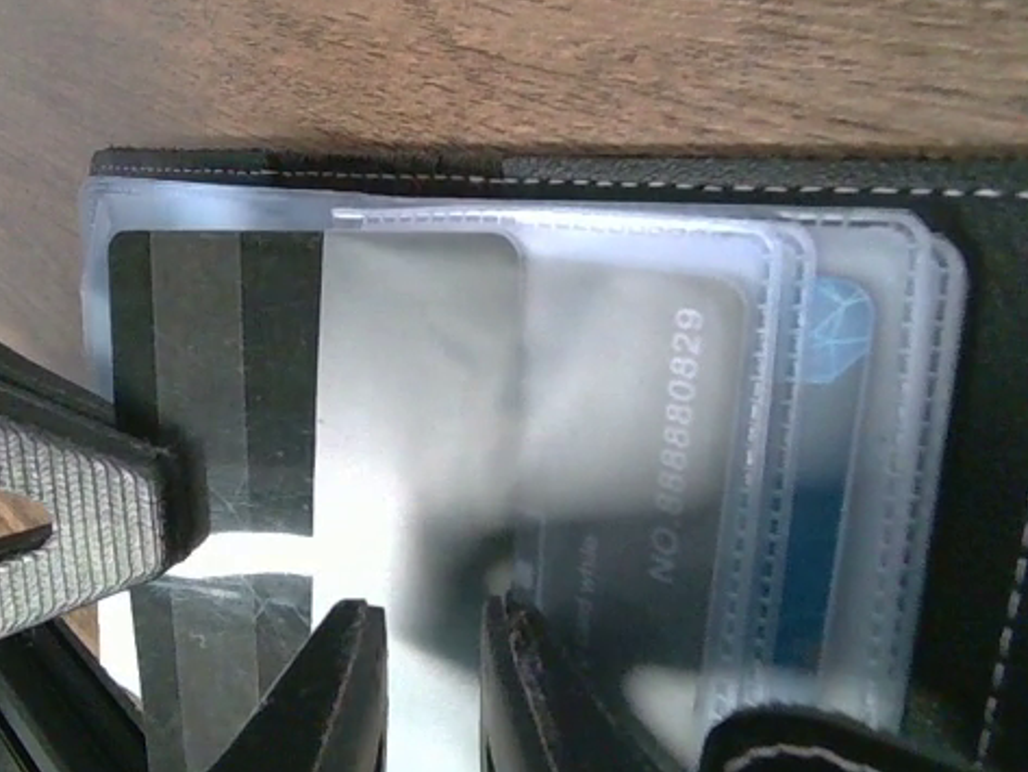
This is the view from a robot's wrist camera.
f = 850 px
Query: If the aim is to nudge the blue credit card near (x=840, y=307) so it ends up further from the grey credit card near (x=635, y=394), should the gripper contact the blue credit card near (x=840, y=307) on its right or left side from the camera's perspective?
Result: Left
Query: If a robot mixed up left and right and fetched what it thought was the left one of the grey credit card near (x=635, y=394) and the blue credit card near (x=840, y=307) in this image, which would it bring, the grey credit card near (x=635, y=394) or the blue credit card near (x=840, y=307)?
Result: The blue credit card
